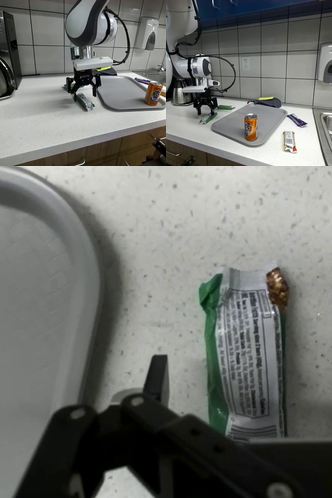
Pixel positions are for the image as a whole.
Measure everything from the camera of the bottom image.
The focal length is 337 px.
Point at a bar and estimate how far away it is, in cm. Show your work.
Position in the image: (245, 350)
Opposite edges: (206, 356), (284, 350)
Apparent size = √((284 − 206)² + (356 − 350)²) = 78 px
Actual size ≈ 3.9 cm
Distance from the camera = focal length × actual size / apparent size = 337 × 3.9 / 78 = 16.8 cm
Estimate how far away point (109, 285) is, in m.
0.191
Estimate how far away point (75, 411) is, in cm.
10.7
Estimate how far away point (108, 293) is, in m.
0.192
